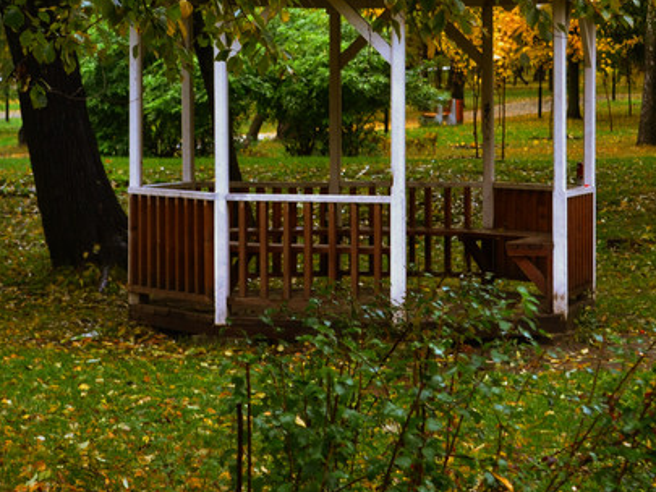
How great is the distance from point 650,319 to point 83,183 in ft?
19.4

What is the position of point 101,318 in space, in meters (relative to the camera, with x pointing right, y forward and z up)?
(-2.09, 12.10, -0.66)

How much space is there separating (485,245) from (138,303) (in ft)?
11.1

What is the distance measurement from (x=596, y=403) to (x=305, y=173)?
17447 millimetres

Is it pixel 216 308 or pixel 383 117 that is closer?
pixel 216 308

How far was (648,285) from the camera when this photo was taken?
1349cm

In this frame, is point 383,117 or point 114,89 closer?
point 114,89

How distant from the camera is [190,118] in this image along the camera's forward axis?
12.6m

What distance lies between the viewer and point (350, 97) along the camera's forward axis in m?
24.7

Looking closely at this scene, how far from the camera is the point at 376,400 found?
3.48 m

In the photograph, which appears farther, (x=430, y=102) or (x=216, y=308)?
(x=430, y=102)

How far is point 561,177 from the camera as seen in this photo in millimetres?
11280

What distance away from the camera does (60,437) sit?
7741 millimetres

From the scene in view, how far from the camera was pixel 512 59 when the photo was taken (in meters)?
34.3

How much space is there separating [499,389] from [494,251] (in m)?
9.22

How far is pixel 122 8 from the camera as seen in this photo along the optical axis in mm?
4516

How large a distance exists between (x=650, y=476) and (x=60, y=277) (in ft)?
35.1

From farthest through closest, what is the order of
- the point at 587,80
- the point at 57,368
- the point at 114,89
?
the point at 114,89
the point at 587,80
the point at 57,368

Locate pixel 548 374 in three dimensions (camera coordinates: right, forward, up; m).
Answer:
(0.82, 4.93, -0.48)

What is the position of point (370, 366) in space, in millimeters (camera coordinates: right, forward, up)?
(115, 3628, -330)

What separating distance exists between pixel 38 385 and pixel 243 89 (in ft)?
50.8

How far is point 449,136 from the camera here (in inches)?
1350

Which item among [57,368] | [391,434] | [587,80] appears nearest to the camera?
[391,434]
